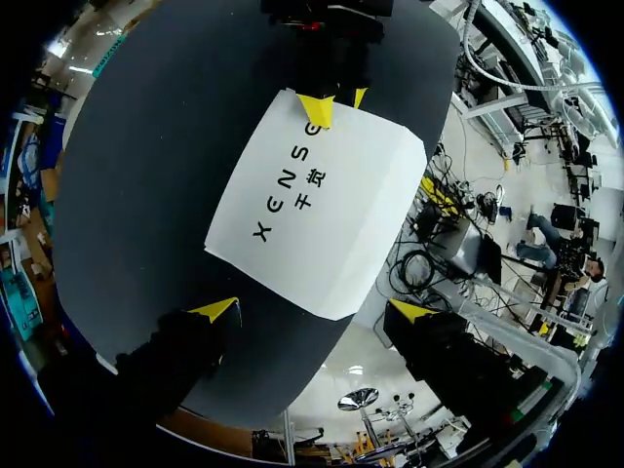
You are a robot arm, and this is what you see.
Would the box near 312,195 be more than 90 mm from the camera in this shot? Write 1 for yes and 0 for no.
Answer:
1
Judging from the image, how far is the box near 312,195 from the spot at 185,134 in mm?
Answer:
About 197 mm.
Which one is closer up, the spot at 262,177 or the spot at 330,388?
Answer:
The spot at 262,177.
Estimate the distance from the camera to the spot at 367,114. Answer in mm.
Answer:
About 167 mm.
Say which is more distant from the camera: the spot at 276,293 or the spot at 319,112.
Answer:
The spot at 276,293.
